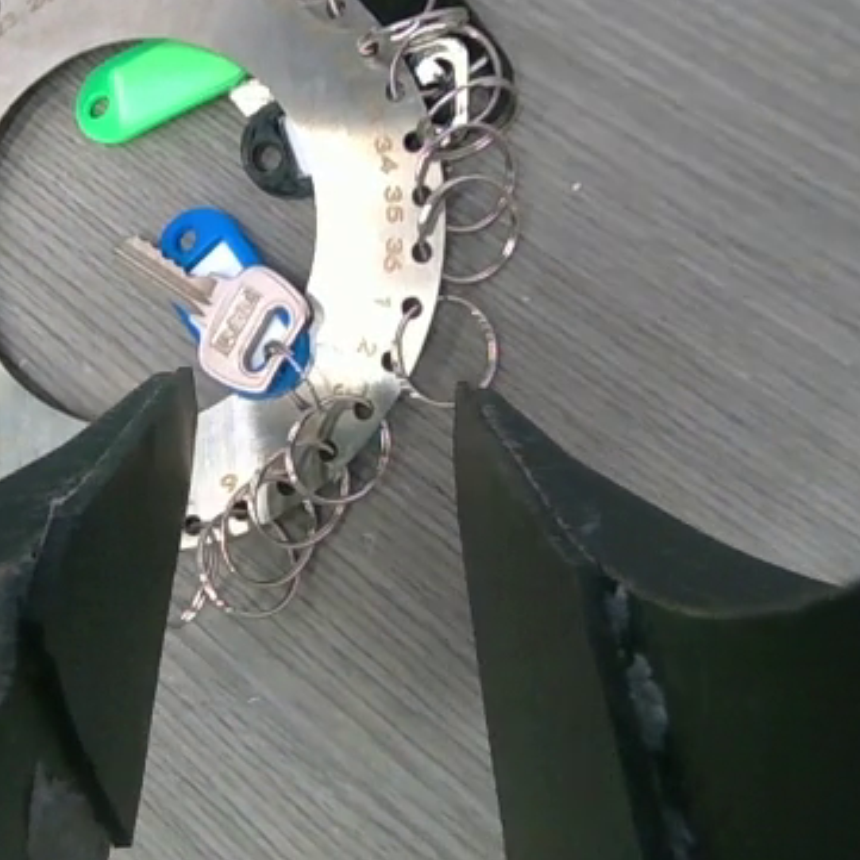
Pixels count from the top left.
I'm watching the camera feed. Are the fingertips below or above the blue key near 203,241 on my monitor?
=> Below
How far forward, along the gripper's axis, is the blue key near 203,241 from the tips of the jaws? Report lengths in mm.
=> About 58 mm
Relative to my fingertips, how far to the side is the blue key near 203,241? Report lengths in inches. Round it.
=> Left 1 in
